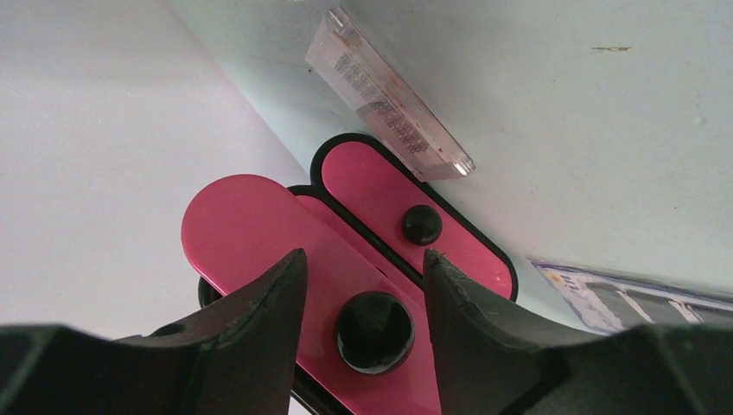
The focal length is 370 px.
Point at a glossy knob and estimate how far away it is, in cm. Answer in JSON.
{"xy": [375, 332], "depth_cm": 13.8}
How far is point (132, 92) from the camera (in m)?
0.436
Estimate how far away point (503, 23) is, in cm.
13.3
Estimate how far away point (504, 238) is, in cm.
27.7
